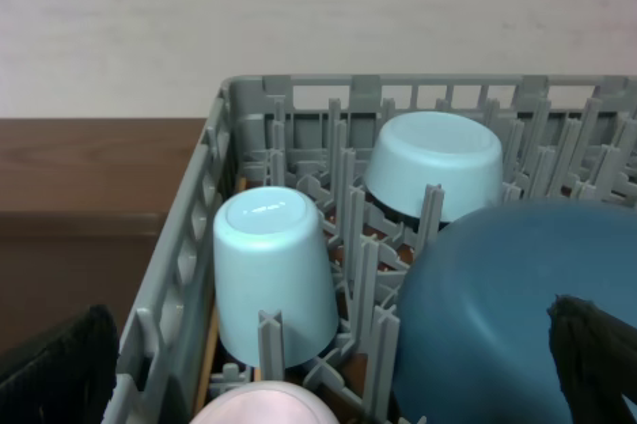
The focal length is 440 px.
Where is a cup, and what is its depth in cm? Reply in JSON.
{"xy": [272, 268], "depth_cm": 22.2}
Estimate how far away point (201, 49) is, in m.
0.565
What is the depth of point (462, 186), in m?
0.327
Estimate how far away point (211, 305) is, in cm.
27.7
